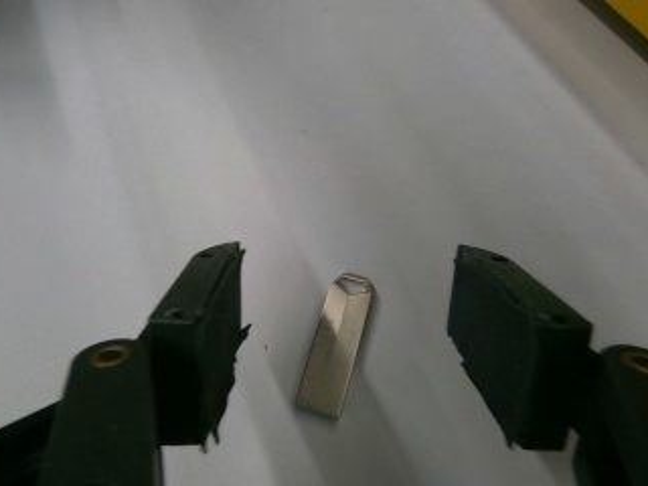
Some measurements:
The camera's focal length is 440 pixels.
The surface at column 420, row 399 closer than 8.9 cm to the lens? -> no
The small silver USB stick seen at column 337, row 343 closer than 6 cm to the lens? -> no
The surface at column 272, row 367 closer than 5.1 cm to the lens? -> no
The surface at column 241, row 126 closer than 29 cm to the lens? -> yes
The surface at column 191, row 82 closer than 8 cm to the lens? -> no
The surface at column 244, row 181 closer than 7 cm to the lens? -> no
